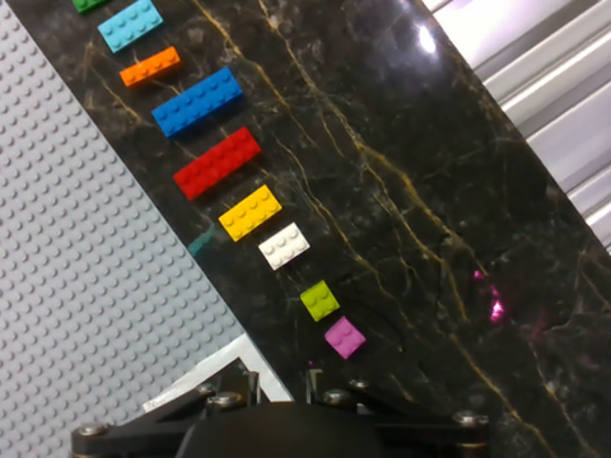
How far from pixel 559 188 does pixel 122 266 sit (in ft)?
0.808

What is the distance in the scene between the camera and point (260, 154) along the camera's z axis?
1.036 ft

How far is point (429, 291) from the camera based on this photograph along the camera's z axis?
0.325 metres

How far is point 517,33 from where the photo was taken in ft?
1.045

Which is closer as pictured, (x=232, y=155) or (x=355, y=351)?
(x=232, y=155)

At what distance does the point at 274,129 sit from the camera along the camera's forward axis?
1.034 feet

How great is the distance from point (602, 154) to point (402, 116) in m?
0.114

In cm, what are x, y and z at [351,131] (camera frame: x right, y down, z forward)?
(2.6, -5.4, 31.7)

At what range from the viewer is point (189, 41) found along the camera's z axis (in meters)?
0.310

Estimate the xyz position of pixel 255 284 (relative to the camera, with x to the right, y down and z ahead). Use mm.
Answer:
(-28, 31, 321)

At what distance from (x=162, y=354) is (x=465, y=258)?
0.583 ft

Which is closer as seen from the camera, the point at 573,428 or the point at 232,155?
the point at 232,155

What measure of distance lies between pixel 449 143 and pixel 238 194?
0.394 feet

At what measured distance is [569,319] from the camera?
33.0cm

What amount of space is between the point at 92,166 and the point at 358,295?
0.163m

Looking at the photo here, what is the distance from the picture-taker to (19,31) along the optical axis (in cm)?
30.6

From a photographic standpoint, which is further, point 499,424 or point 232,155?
point 499,424

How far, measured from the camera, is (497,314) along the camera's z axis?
0.328m

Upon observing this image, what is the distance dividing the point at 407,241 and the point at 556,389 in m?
0.121

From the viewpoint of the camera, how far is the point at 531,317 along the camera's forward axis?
1.078 ft

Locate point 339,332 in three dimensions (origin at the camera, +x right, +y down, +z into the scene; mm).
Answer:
(19, 57, 317)
